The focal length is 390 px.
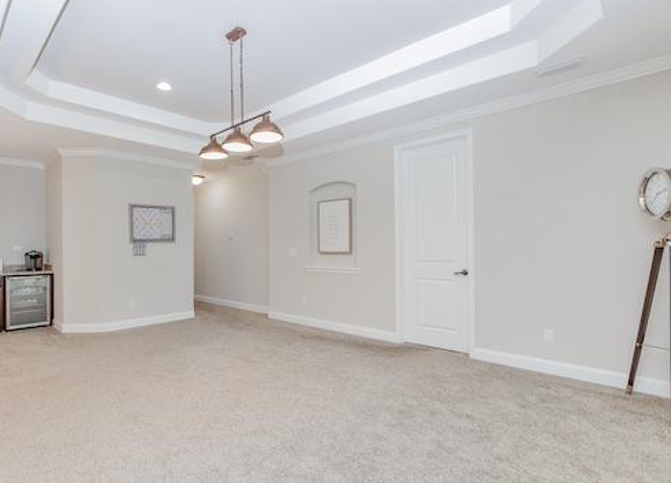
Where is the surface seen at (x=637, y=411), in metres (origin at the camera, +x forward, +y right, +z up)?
(2.85, 2.14, -1.21)

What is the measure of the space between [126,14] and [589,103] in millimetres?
3859

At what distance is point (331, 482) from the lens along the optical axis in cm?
194

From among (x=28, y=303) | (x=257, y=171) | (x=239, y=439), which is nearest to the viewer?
(x=239, y=439)

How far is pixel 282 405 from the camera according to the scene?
289cm

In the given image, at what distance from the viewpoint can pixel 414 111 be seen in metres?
4.26

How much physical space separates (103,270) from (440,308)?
4673 mm

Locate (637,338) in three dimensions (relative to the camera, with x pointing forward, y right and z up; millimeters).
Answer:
(3048, 2280, -741)

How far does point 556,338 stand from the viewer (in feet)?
11.9

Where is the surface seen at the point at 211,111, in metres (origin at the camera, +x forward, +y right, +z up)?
(5.10, -1.64, 1.69)

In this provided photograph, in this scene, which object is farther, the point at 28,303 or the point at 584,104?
the point at 28,303

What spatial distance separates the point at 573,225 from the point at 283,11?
303cm

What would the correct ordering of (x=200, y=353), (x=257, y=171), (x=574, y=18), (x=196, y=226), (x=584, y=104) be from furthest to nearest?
(x=196, y=226) → (x=257, y=171) → (x=200, y=353) → (x=584, y=104) → (x=574, y=18)

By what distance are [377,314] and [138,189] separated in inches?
159

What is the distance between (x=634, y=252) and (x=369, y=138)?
304 centimetres

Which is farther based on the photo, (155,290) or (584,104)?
(155,290)

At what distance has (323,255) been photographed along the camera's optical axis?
5767 mm

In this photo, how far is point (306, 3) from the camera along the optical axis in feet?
9.63

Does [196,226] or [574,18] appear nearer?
[574,18]

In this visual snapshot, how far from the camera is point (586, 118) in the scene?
354 centimetres

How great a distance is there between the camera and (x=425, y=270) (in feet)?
15.3

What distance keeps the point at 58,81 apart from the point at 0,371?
118 inches

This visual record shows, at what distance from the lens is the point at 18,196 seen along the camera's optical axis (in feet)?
19.5
